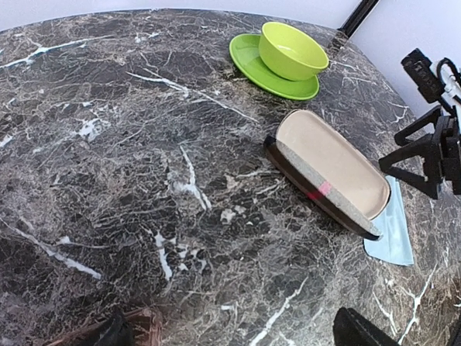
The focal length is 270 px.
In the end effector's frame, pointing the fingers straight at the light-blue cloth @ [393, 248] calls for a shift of 21.5 cm to the right and 11.0 cm down.
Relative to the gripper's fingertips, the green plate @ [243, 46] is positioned 1.8 cm to the right, 13.2 cm up and 35.5 cm forward.
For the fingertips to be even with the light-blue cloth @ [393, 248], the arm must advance 18.1 cm.
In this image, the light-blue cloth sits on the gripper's right.
